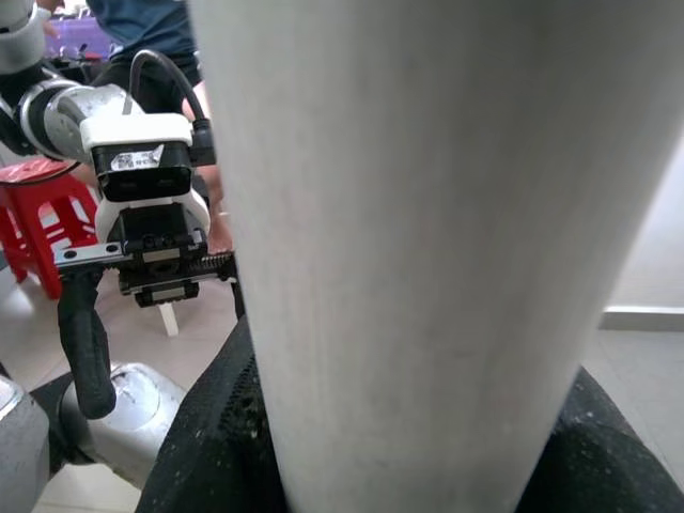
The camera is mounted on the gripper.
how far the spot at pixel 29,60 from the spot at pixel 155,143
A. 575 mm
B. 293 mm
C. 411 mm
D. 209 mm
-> D
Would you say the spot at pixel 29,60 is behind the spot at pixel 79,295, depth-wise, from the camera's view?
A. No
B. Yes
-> B
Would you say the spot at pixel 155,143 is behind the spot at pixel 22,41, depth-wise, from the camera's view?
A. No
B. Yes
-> A
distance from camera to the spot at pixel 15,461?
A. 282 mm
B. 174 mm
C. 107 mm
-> A
